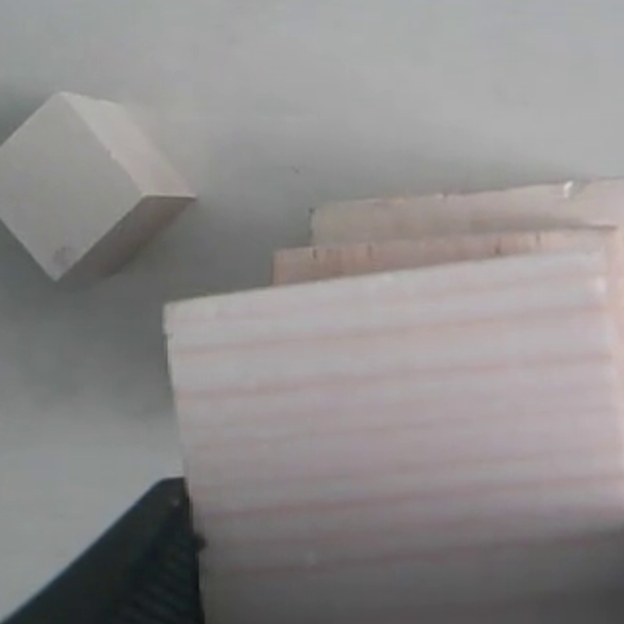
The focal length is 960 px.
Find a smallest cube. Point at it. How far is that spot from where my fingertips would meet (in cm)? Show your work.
Where the fingertips would meet: pixel (421, 549), depth: about 12.0 cm
Smallest cube: pixel (80, 184), depth: about 28.2 cm
Ahead = object depth - fingertip depth = 28.2 - 12.0 = 16.2 cm
Right of the fingertips: about -9.7 cm
Down from the fingertips: about -6.1 cm
Straight-line distance = sqrt(ahead^2 + right^2 + down^2) = sqrt(16.2^2 + (-9.7)^2 + (-6.1)^2) = 19.8 cm
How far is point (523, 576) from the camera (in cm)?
10.8
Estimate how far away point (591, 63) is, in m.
0.290
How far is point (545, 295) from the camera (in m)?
0.108
